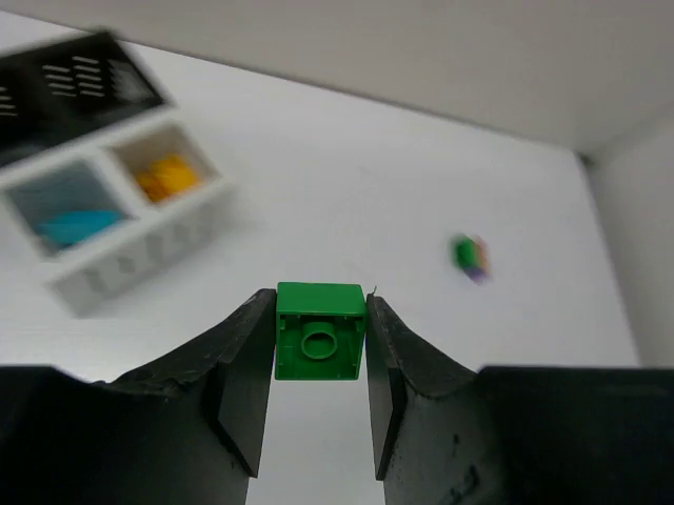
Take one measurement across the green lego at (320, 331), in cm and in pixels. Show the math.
Physical size ~ 3.5 cm
Endpoints: (320, 378), (321, 284)
Size in the image = sqrt((321 - 320)**2 + (378 - 284)**2) = 94 px
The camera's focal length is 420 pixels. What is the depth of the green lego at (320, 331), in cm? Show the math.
Depth = focal length * physical size / size in the image = 420 * 3.5 / 94 = 15.6 cm
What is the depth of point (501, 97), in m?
0.744
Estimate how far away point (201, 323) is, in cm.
48.4
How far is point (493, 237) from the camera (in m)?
0.712
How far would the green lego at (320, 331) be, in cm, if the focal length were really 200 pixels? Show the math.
Depth = focal length * physical size / size in the image = 200 * 3.5 / 94 = 7.4 cm
